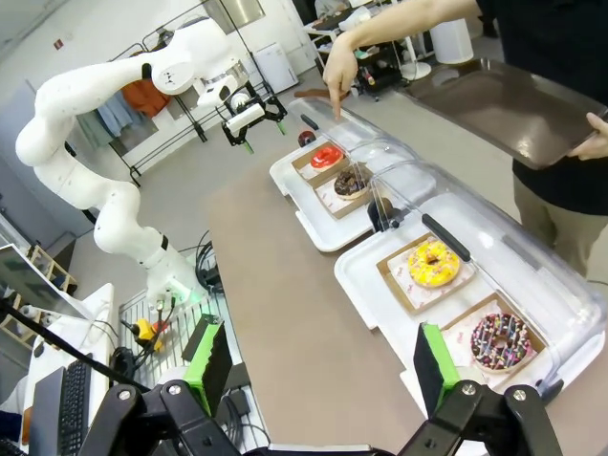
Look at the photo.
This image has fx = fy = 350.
distance camera the spot at pixel x=229, y=199 -> 1078 mm
what's the real distance the spot at pixel x=318, y=120 to the spot at pixel x=368, y=98 -> 2585 mm
Which is farther from the spot the photo was taken from, the spot at pixel x=69, y=190 or the spot at pixel x=314, y=350? -> the spot at pixel x=69, y=190
I need the actual distance from the spot at pixel x=56, y=259 to the spot at pixel x=229, y=199, not the on-screen one. -> 3825 mm
Depth of the spot at pixel x=368, y=98 from the viewer? -> 3097 mm
What is the distance between the camera and the spot at pixel x=318, y=120? -> 774 mm
Of the spot at pixel x=537, y=314 and the spot at pixel x=56, y=259, which one is farther from the camera? -> the spot at pixel x=56, y=259
What's the length of the vector from the spot at pixel x=537, y=314 to the spot at pixel x=314, y=350? -> 400 mm
